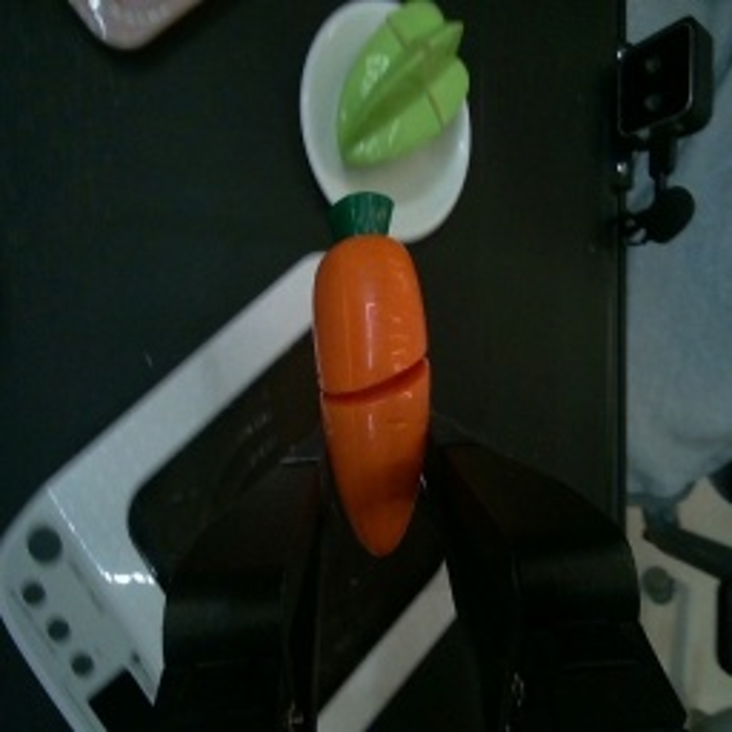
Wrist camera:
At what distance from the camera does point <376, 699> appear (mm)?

236 mm

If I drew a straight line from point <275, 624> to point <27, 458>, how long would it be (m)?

0.20 m

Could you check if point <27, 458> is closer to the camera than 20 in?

Yes

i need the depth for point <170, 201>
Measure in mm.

224 mm

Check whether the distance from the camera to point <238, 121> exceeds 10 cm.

Yes

